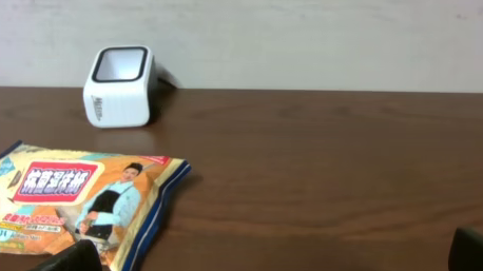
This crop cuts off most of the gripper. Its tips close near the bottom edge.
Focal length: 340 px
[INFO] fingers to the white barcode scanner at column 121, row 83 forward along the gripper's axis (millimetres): 387
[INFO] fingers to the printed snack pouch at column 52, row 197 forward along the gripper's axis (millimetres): 187
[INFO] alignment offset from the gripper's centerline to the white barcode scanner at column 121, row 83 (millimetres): left by 204; down by 51
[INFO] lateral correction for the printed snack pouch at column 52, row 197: left
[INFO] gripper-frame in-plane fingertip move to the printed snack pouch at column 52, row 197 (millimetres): left by 197; down by 103
